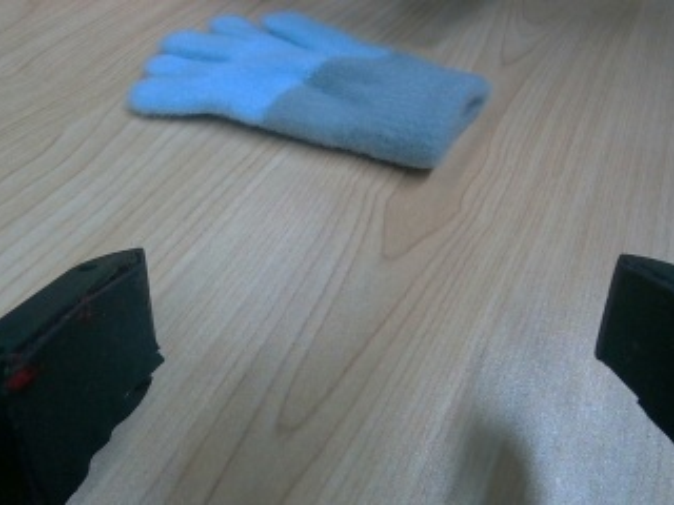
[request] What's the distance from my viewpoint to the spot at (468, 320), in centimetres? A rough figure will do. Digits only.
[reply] 13
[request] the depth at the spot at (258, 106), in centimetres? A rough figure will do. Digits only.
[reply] 17
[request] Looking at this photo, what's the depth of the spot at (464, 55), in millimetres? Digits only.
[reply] 217
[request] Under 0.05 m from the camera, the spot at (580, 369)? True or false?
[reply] false
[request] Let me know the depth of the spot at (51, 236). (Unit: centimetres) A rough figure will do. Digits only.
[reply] 14
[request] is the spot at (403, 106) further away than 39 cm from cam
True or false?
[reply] false
